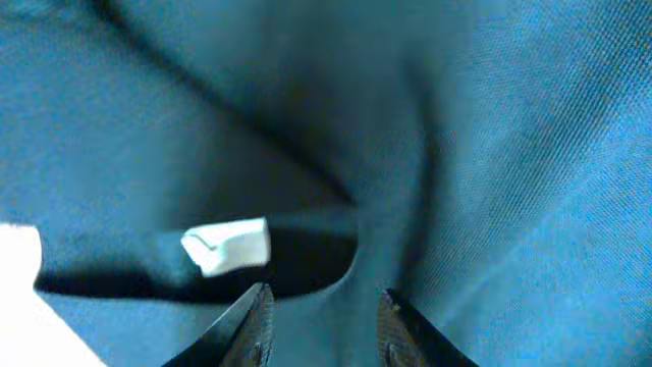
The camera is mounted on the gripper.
<question>What do the fingertips have to move, sideways, up/down and forward/back, to reach the cloth at (479,153)? Give it in inches. Just the number. Positive means left and up and forward.</question>
<answer>-2.0, +1.3, +1.2</answer>
<question>Left of the end effector or right of it, where's the white neck label at (226,246)?</question>
<answer>left</answer>
<question>how much further forward from the jaw tips to the white neck label at (226,246)
Give it in inches. Just the number.</question>
<answer>1.4</answer>
